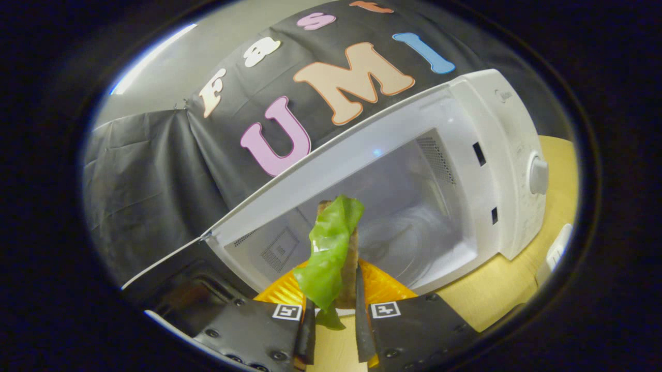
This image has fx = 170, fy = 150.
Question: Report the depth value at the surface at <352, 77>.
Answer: Approximately 45.4 centimetres

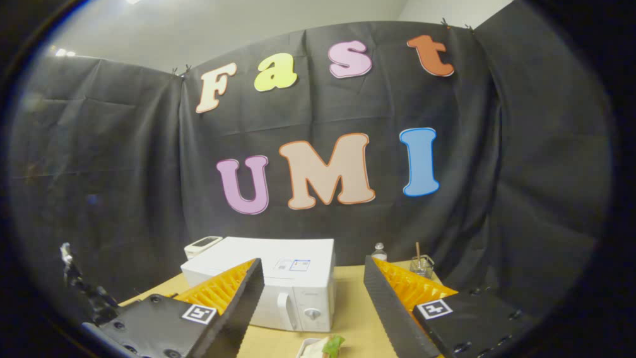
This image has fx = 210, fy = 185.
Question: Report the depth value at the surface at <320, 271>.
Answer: Approximately 45.4 centimetres

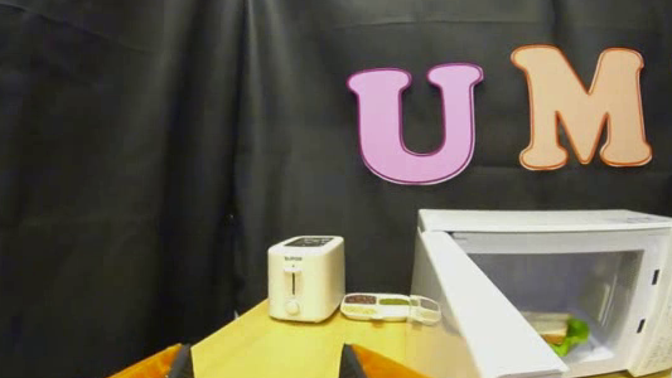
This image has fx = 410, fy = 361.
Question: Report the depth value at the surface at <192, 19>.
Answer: Approximately 84.5 centimetres

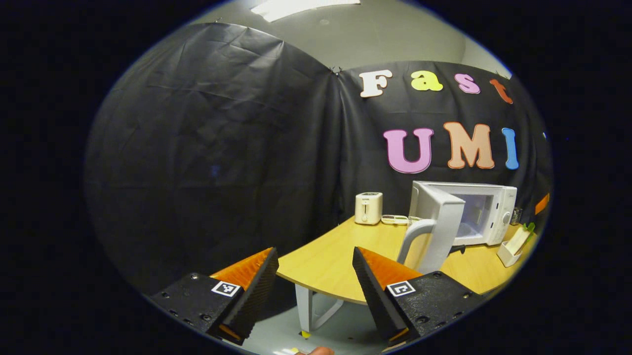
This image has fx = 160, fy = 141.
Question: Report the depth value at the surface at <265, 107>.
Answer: Approximately 58.3 centimetres

